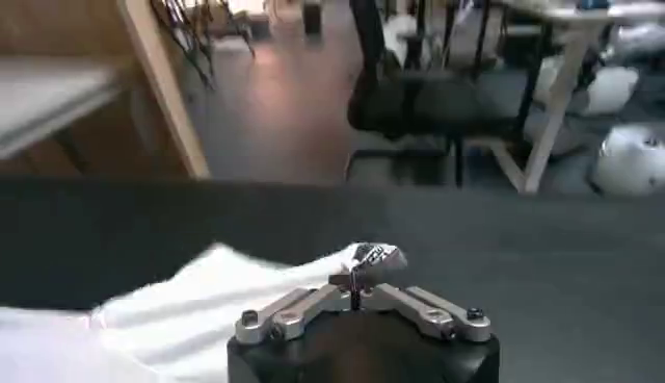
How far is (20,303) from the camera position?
29.9cm

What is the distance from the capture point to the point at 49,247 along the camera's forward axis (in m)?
0.358

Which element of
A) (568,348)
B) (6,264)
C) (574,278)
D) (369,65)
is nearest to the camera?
(568,348)

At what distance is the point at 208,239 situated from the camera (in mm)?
351

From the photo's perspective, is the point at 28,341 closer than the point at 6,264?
Yes

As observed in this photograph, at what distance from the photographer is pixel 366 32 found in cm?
127.2

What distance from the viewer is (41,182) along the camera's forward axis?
0.472 metres

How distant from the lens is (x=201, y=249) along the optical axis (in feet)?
1.116

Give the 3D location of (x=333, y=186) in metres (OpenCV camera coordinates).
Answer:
(-0.003, -0.011, 0.415)

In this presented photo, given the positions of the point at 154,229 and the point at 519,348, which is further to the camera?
the point at 154,229

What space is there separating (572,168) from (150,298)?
198.0cm

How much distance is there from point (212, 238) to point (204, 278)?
0.062 meters

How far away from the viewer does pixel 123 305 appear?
0.903 ft

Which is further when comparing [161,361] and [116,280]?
[116,280]

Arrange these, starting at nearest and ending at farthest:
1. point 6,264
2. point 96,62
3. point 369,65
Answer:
point 6,264, point 96,62, point 369,65

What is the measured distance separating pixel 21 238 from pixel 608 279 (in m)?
0.588

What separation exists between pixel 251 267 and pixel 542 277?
0.836 ft

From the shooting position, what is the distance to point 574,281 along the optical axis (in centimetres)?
28.2

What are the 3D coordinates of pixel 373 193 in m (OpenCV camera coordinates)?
(0.045, -0.003, 0.401)

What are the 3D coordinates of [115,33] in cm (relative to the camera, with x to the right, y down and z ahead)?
(-68.9, -50.7, 104.9)

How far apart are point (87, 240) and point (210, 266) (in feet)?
0.533

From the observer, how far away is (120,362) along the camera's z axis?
24.1 centimetres

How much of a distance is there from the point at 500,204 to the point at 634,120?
7.933 ft
